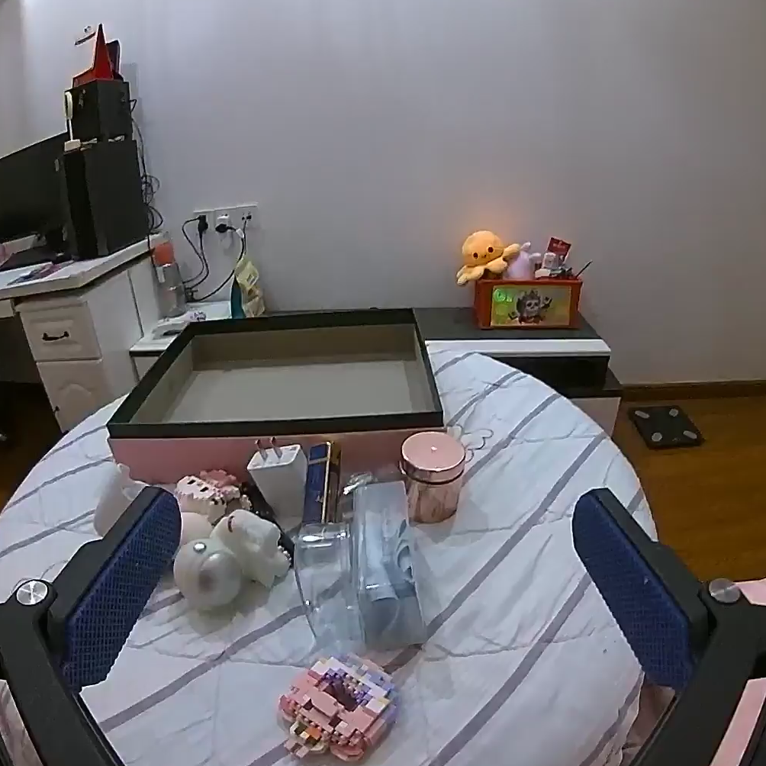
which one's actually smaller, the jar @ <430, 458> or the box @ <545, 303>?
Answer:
The jar.
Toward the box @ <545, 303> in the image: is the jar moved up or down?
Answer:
Up.
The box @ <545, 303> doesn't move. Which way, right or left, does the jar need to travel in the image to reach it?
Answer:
Right.
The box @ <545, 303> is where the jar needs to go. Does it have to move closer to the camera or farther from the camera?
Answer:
Farther.
